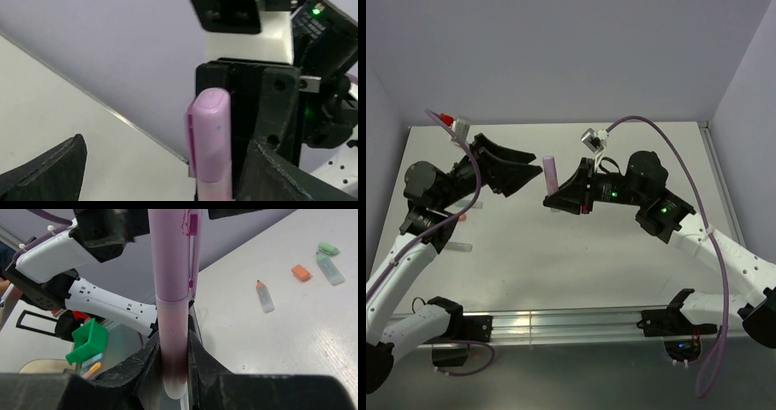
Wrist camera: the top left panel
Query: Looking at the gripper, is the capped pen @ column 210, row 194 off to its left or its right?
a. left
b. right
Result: b
